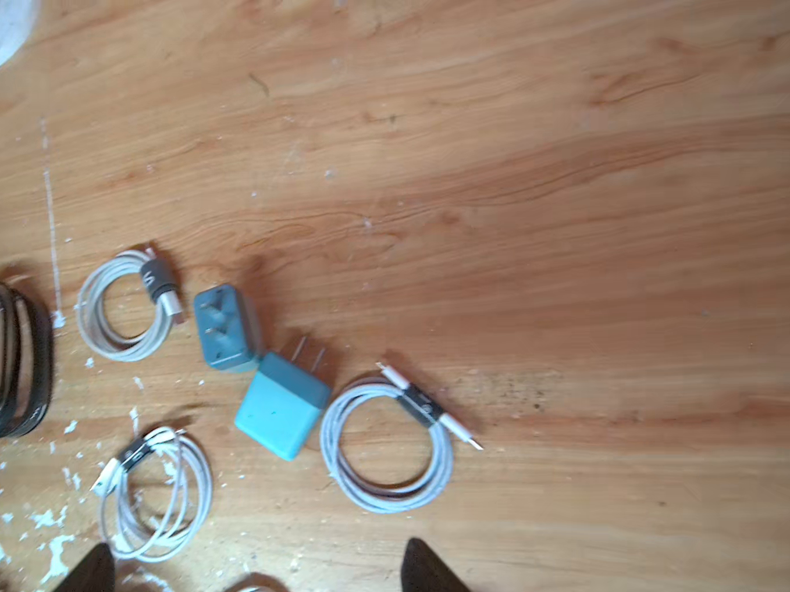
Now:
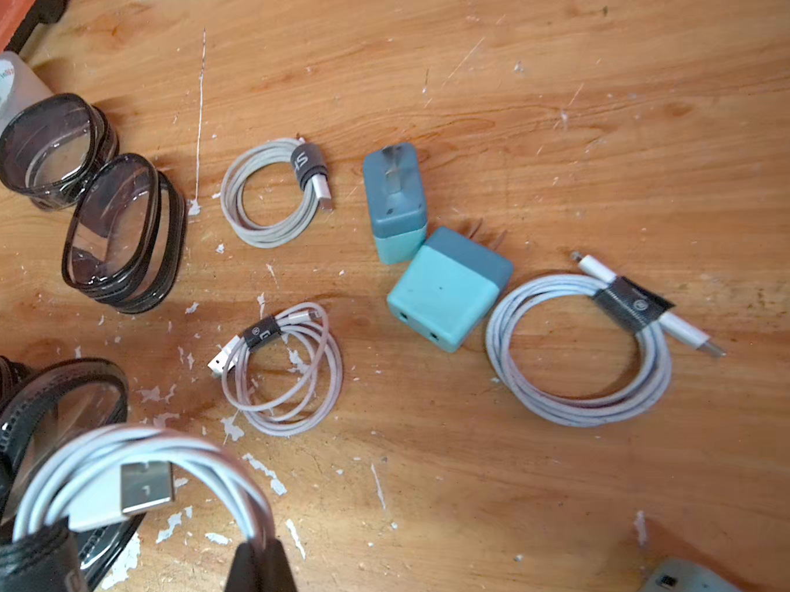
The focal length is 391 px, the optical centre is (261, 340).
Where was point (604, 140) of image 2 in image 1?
[398, 247]
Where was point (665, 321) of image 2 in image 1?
[443, 422]
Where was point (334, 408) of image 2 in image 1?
[209, 515]
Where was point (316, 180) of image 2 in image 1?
[165, 298]
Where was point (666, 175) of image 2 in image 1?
[444, 280]
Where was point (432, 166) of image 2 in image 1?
[267, 272]
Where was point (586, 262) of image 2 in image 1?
[386, 372]
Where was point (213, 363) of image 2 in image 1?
[96, 486]
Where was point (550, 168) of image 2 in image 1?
[360, 275]
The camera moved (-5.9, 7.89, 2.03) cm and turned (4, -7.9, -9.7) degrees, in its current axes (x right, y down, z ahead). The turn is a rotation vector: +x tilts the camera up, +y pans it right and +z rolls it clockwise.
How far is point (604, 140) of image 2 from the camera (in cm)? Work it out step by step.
Same point in image 1: (398, 247)
Lens distortion: small, but non-square pixels can throw off triangulation
Estimated depth ≈ 20.5 cm
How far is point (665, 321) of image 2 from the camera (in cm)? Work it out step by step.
Same point in image 1: (443, 422)
Lens distortion: small
Without the rotation = (443, 422) rotated by (-4, 7.9, 9.7) degrees = (497, 496)
Parallax in y = 496 - 321 = 175 px
Pixels from centre = 496 - 340 = 156 px
Depth = (focal length × move down - pixels from centre × move ahead) / parallax = (391 × 7.89 - 156 × 2.03) / 175 = (3084.99 - 316.68) / 175 = 2768.31 / 175 = 15.8 cm
